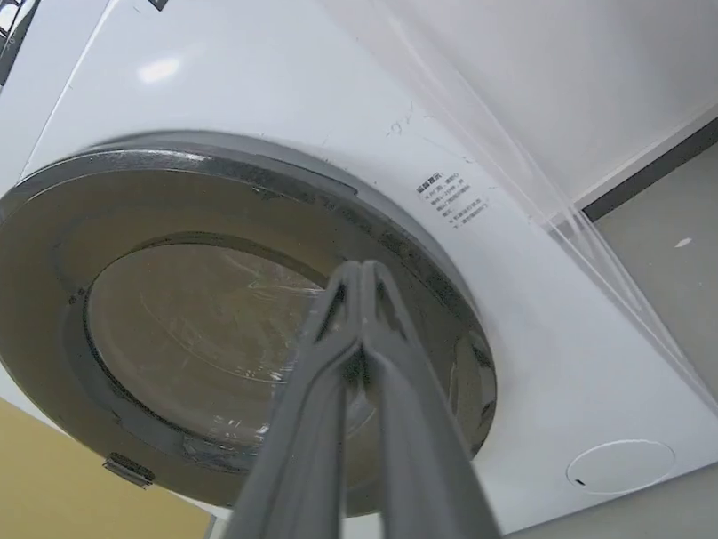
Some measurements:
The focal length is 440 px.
Depth to the point at x=360, y=65, please. Tell me briefly.
Answer:
Estimated at 0.264 meters.
i need the depth for the point at x=347, y=86
Tell me briefly.
Answer:
The depth is 0.273 meters.
camera to the point at x=490, y=85 distance pls
Tell me briefly.
Answer:
The depth is 0.729 meters.
